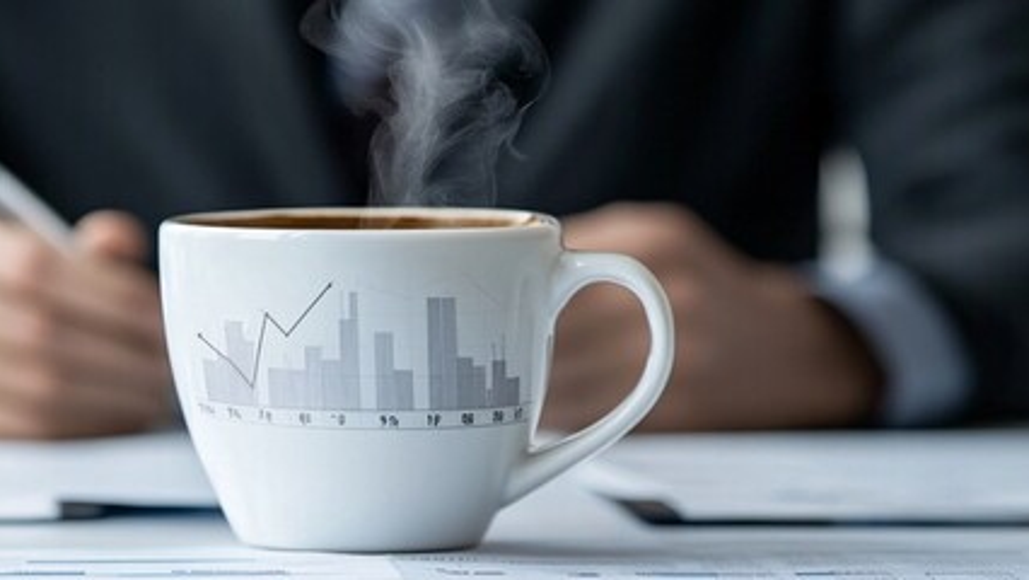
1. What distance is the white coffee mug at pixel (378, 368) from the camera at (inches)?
30.1
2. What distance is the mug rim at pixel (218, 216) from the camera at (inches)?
31.7
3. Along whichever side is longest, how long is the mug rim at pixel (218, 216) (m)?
0.092
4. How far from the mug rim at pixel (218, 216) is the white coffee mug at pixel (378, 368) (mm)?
66
